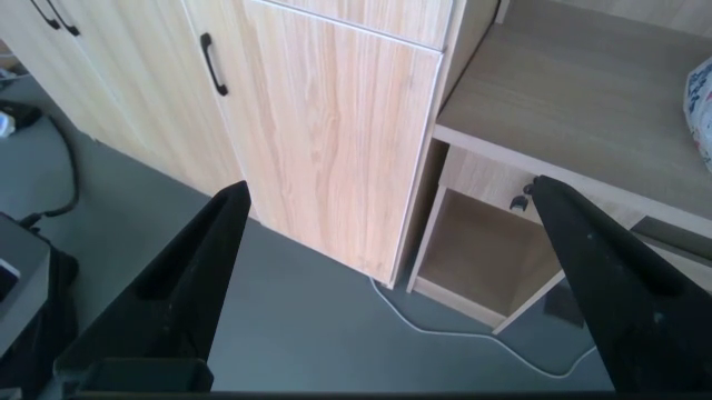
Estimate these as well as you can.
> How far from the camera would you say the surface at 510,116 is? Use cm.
54.5 cm
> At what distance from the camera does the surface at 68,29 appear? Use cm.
79.0 cm
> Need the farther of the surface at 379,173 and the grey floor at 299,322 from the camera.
the grey floor at 299,322
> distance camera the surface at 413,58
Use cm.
47.3 cm
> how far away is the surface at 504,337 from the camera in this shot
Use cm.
103.4 cm
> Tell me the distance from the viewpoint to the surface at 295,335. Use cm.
103.2 cm
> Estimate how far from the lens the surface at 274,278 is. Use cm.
112.3 cm
